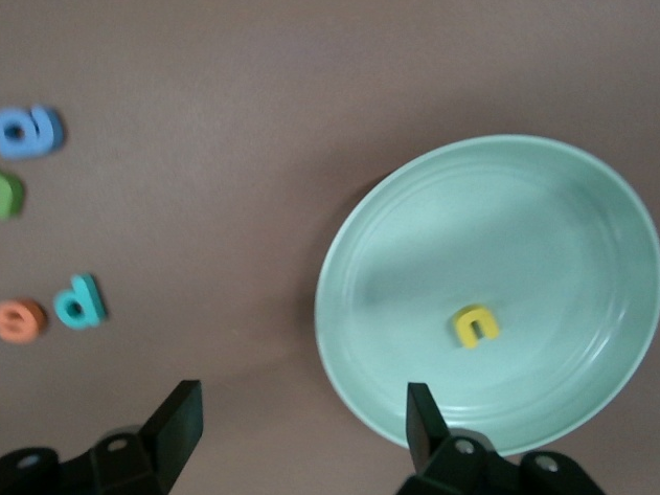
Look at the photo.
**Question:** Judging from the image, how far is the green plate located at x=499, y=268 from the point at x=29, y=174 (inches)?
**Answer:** 11.2 inches

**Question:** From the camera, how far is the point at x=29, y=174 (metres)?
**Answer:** 0.236 metres

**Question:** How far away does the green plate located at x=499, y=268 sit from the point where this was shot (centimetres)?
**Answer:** 24.5 centimetres

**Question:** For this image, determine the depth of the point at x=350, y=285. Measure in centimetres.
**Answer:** 24.0 centimetres

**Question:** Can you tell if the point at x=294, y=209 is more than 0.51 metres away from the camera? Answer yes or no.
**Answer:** no

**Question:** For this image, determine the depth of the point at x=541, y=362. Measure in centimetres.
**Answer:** 26.0 centimetres

